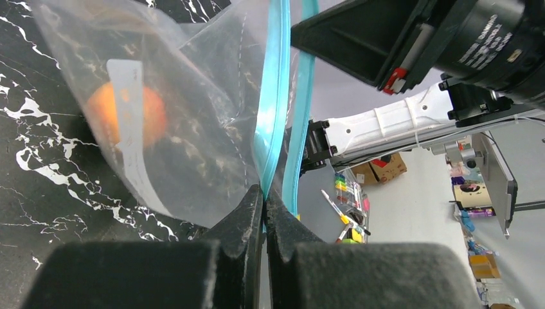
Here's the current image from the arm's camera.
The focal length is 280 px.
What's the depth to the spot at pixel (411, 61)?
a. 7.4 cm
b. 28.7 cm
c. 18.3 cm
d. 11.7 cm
c
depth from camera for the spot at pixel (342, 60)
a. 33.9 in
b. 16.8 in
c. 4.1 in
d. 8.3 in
d
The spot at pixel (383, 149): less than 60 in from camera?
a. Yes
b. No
a
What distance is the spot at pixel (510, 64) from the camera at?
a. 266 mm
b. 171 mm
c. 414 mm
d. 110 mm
b
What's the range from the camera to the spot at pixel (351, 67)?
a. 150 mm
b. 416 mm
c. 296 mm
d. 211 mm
d
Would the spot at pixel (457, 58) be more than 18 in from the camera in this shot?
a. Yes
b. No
b
